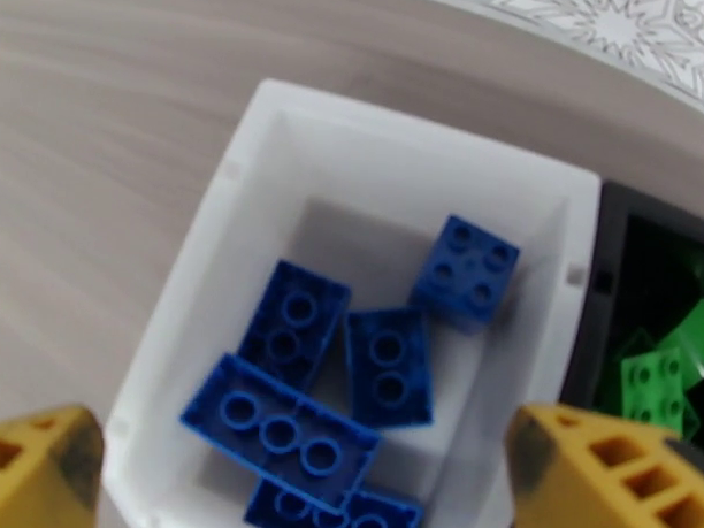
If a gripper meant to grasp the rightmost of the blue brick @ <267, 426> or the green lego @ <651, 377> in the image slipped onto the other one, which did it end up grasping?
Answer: the blue brick
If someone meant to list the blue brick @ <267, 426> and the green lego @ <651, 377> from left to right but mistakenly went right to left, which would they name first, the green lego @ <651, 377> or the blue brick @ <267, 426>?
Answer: the green lego
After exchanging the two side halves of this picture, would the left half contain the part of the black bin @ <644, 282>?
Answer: yes
